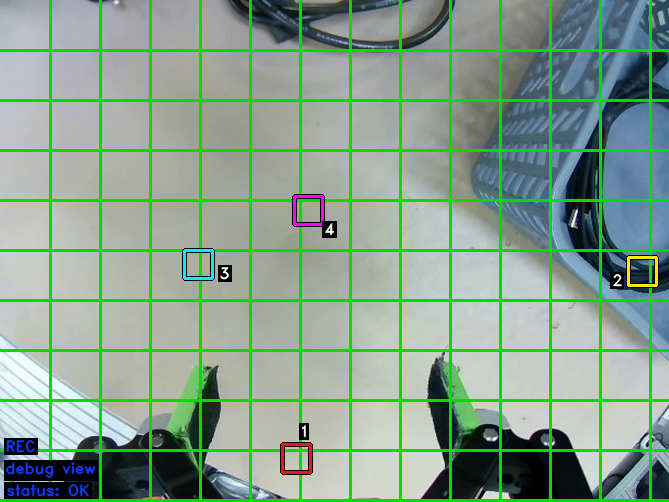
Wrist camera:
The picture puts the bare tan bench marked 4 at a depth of 25 centimeters.
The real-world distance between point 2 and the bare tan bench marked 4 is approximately 27 centimeters.
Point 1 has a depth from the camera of 31 centimeters.
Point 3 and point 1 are 18 centimeters apart.
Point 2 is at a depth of 25 centimeters.
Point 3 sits 26 centimeters from the camera.
